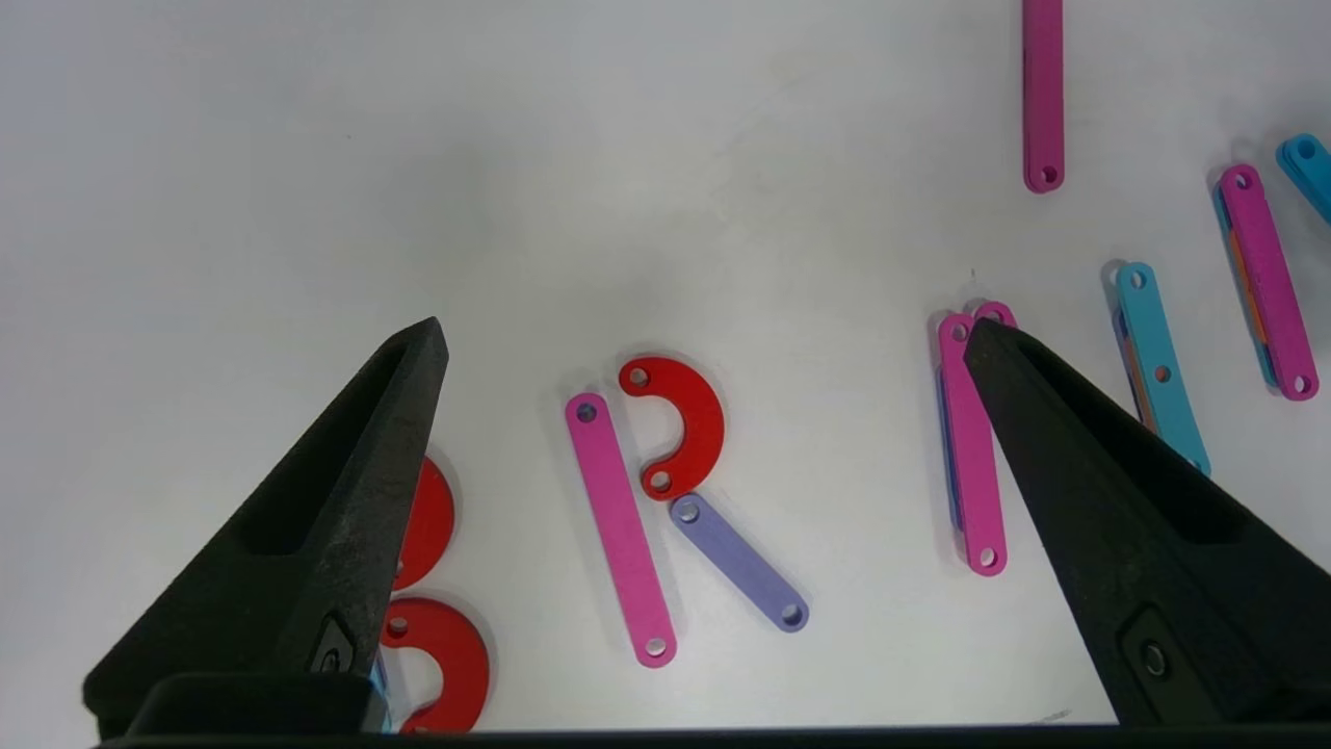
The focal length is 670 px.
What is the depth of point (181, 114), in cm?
31.3
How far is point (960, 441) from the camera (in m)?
0.330
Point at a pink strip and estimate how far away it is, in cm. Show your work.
Location: (645, 610)
Edges: (580, 394), (661, 664)
Apparent size = sqrt((661 - 580)^2 + (664 - 394)^2) = 282 px
Actual size ≈ 13.1 cm
Depth = focal length * actual size / apparent size = 670 * 13.1 / 282 = 31.1 cm
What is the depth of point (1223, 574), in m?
0.073
